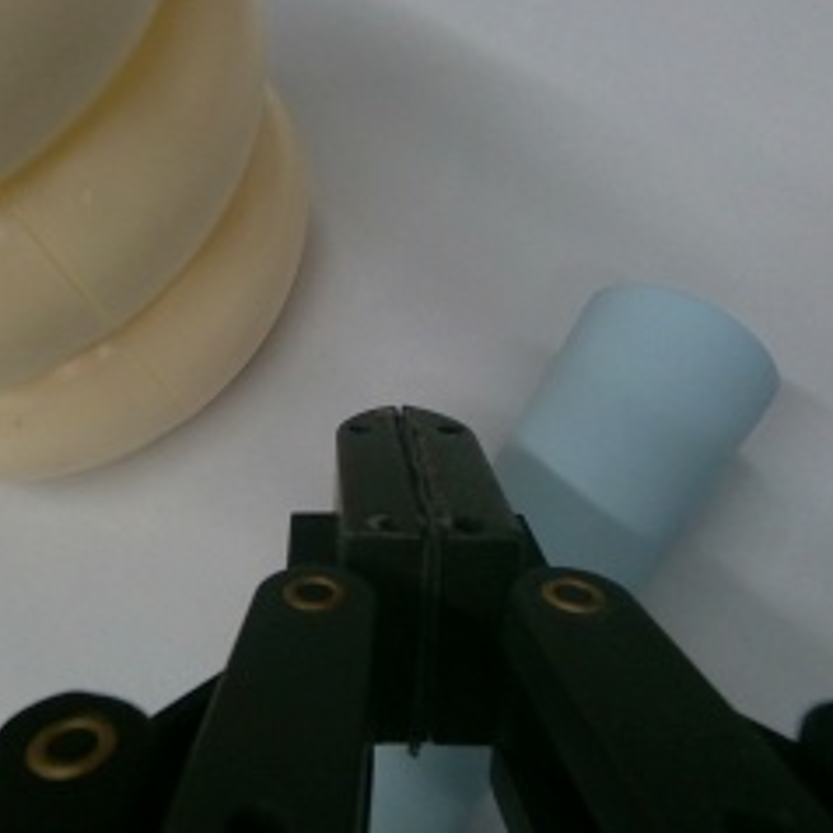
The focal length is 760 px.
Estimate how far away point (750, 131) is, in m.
0.149
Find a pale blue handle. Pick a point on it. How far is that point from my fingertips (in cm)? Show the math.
Where the fingertips would meet: pixel (381, 457), depth ≈ 11.2 cm
Pale blue handle: pixel (652, 397), depth ≈ 10.7 cm
Forward = object depth - fingertip depth = 10.7 - 11.2 = -0.5 cm
Right of the fingertips ≈ 3.8 cm
Down from the fingertips ≈ -0.9 cm
Straight-line distance = √(forward² + right² + down²) = √((-0.5)² + 3.8² + (-0.9)²) = 3.9 cm
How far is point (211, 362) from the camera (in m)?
0.130
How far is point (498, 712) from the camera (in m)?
0.074
